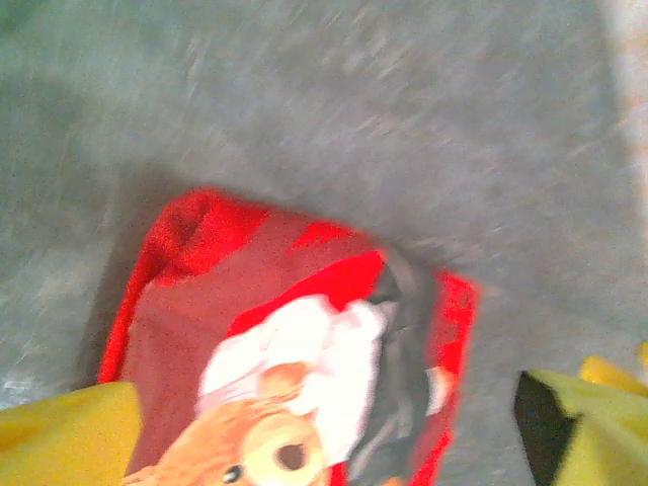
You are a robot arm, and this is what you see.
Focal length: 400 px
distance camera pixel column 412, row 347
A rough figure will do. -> Approx. 252 mm
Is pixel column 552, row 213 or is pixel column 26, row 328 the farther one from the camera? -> Pixel column 552, row 213
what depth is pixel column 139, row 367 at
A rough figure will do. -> Approx. 156 mm
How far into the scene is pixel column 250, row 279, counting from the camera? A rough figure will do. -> Approx. 168 mm
